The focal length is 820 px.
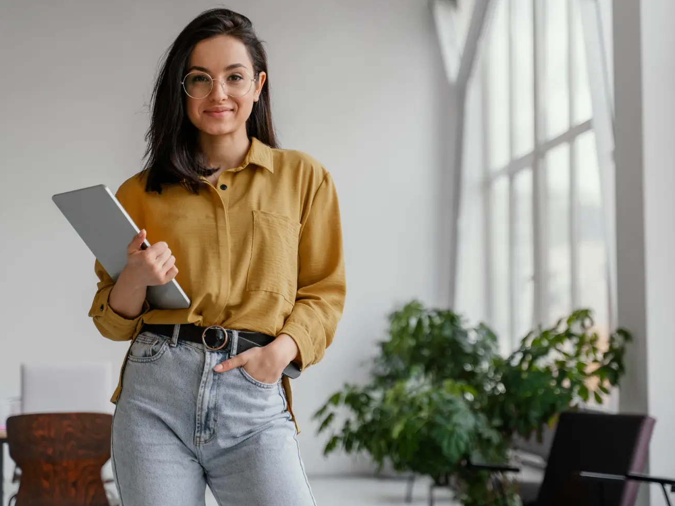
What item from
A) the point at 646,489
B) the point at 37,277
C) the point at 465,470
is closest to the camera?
the point at 646,489

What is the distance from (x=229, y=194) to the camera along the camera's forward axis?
1370 mm

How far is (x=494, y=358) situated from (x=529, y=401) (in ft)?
1.28

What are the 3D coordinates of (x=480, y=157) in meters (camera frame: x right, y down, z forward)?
(1.18, -0.79, 6.75)

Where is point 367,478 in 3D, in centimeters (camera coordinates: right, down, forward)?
(24, 179, 652)

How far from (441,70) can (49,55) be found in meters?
3.26

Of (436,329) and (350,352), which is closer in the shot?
(436,329)

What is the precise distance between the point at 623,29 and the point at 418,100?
3744mm

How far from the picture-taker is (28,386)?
4.32 meters

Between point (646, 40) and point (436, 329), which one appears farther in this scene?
point (436, 329)

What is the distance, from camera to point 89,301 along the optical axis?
6444mm

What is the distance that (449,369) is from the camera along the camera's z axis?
4993 mm

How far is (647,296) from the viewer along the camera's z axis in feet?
10.3

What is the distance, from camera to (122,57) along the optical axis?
6.63 metres

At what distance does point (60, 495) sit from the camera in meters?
2.72

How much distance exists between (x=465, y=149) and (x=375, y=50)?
118cm

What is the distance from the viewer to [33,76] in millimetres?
6487

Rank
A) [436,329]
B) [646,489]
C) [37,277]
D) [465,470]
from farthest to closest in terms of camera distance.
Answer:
[37,277] > [436,329] > [465,470] > [646,489]

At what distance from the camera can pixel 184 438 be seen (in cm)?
124

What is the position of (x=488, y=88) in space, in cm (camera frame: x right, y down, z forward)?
(121, -132, 653)

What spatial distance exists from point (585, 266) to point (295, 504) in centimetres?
373

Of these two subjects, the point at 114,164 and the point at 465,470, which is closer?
the point at 465,470

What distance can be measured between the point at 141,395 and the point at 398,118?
5.97 m
